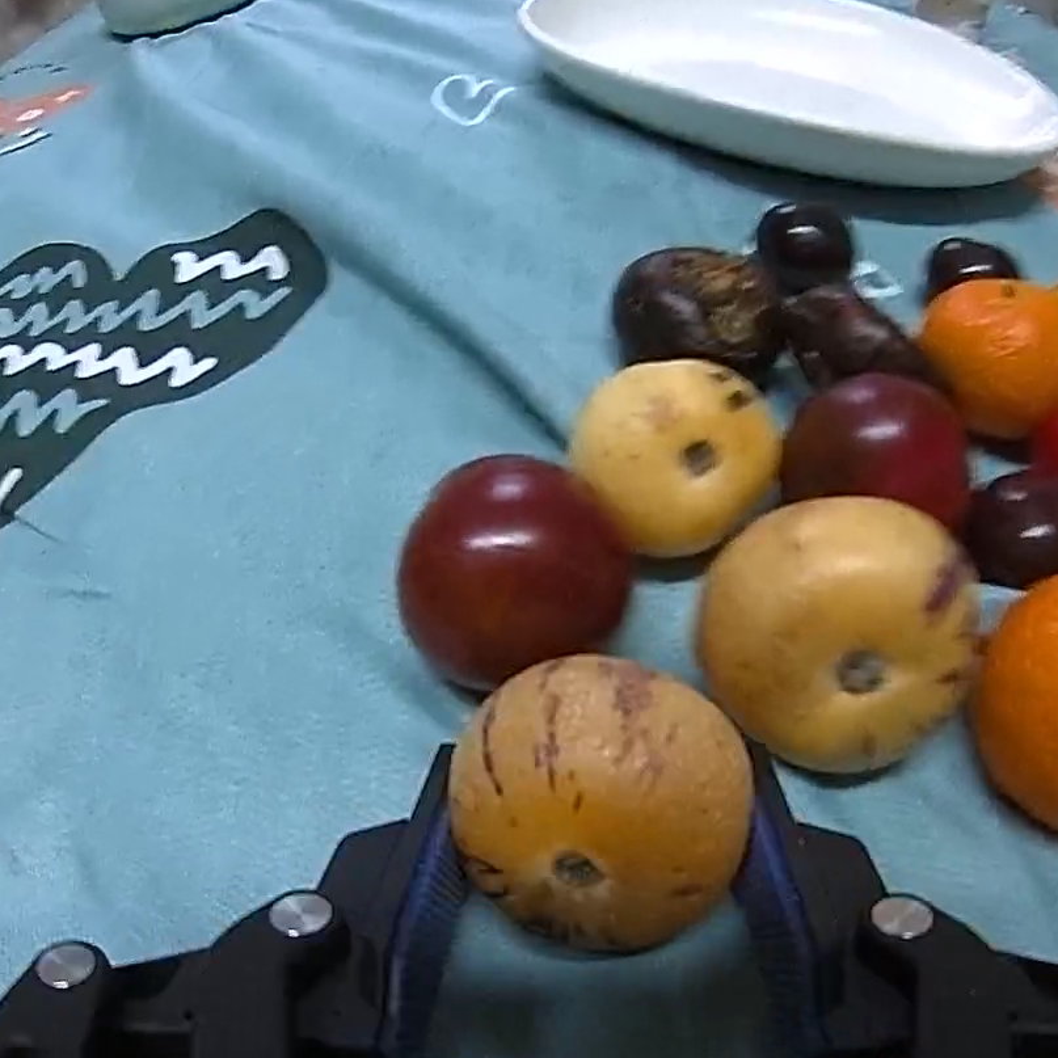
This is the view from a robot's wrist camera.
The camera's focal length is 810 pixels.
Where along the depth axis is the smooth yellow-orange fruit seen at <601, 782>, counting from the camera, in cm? 9.0
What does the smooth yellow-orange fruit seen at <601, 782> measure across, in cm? 3.9
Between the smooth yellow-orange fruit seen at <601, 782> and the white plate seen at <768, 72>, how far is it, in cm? 37.2
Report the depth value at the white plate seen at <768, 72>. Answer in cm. 33.9
